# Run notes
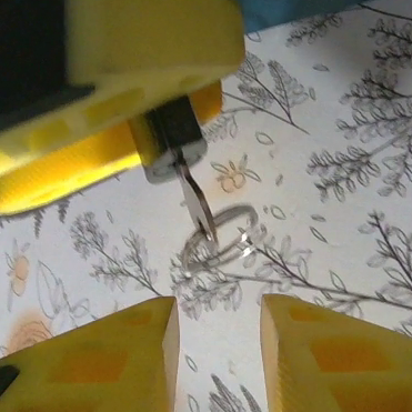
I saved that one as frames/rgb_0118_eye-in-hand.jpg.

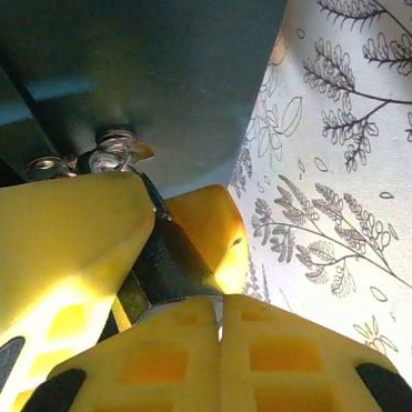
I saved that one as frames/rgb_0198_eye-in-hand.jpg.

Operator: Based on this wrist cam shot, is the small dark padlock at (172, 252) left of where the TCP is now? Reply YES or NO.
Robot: YES
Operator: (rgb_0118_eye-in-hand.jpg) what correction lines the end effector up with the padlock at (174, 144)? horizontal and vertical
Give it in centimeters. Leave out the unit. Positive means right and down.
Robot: [-0.9, -3.7]
